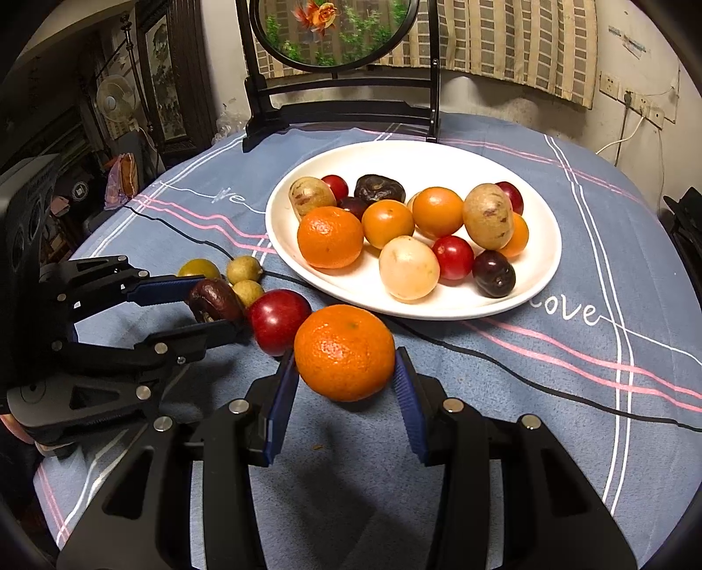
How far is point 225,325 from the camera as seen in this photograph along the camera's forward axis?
142mm

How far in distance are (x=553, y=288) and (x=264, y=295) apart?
8.25 inches

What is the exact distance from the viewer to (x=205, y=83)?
1.039 m

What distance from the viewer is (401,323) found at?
0.548 feet

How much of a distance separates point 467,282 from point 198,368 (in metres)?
0.198

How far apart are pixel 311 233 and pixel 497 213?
117mm

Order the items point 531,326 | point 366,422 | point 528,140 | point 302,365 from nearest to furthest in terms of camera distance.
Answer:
point 302,365 → point 366,422 → point 531,326 → point 528,140

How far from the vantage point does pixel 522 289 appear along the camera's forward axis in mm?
142

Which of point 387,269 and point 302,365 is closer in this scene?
point 302,365

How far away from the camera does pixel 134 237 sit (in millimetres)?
284

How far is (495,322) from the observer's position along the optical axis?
0.517ft

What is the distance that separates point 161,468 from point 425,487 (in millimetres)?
115

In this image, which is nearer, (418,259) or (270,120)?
(418,259)

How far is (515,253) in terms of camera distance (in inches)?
6.70

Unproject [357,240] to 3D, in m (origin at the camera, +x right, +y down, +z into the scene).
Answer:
(0.007, -0.030, 0.176)

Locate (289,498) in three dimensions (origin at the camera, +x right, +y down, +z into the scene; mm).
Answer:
(-30, 108, 103)

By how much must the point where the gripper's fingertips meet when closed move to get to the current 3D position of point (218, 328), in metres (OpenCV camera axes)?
(-0.074, -0.013, 0.010)

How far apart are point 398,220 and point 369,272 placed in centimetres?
4.2

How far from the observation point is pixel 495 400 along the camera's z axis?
0.124m

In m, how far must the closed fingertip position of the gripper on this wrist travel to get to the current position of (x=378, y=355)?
0.029

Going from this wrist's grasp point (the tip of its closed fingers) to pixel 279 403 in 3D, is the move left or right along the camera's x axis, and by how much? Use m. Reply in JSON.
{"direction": "left", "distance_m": 0.023}

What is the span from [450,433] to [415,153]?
303 millimetres

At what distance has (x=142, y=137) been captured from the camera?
1.313m

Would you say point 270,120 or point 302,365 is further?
point 270,120

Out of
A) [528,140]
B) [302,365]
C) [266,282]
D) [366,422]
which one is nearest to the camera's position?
[302,365]

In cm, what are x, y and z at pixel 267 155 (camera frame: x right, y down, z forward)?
(-12.7, -20.8, 38.2)

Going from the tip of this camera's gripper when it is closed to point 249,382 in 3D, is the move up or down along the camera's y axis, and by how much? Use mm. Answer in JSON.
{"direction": "down", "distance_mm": 23}
